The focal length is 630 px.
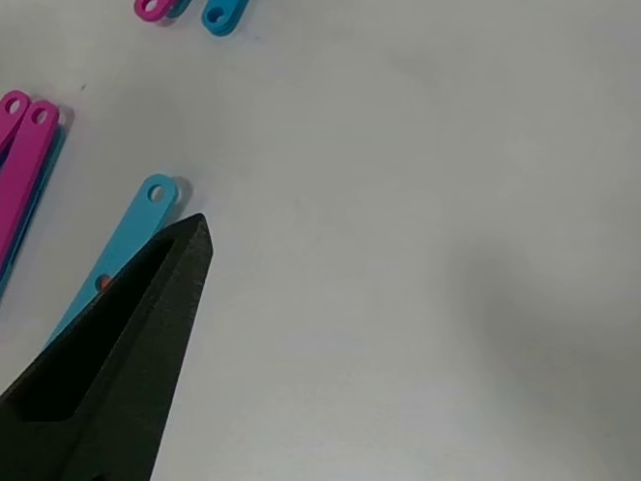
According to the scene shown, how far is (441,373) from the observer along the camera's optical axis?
26.2 centimetres

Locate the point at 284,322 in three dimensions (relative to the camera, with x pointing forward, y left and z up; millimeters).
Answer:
(293, 15, -38)

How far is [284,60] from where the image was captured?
1.095 ft

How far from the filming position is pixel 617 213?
0.257 metres

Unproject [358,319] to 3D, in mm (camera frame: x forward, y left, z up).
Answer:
(281, -18, -35)

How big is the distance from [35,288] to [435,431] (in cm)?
21.9

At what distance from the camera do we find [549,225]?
265 mm

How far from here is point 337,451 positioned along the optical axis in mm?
268

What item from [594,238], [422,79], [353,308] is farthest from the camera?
[422,79]

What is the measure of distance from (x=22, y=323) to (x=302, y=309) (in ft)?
0.495

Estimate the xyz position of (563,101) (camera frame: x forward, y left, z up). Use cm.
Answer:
(27.9, -11.2, 6.4)

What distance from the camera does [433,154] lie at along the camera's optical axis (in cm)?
29.2

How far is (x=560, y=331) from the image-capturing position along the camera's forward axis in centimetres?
25.1

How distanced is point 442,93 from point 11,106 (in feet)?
0.785

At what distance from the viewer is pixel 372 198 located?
296 mm

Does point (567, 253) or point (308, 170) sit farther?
point (308, 170)

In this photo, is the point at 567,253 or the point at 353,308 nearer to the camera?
the point at 567,253

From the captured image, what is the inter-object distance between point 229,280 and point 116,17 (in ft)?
0.581

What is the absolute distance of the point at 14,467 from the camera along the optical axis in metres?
0.075

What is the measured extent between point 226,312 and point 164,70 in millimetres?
142

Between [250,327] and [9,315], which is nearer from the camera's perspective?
[250,327]

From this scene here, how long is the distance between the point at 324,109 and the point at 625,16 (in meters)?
0.150

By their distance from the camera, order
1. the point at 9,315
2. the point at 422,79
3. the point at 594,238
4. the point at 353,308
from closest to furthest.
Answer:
the point at 594,238
the point at 353,308
the point at 422,79
the point at 9,315
